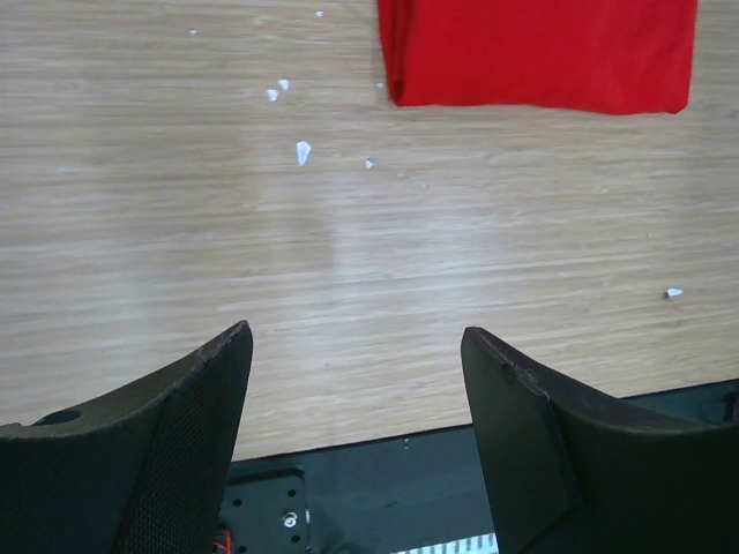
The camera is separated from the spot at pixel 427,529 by 381 millimetres.
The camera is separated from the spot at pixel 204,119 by 291 millimetres.
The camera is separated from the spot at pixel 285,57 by 296 millimetres.
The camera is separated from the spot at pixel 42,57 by 265 millimetres.
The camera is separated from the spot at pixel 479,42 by 304 millimetres.
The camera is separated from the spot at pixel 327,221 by 320 millimetres.
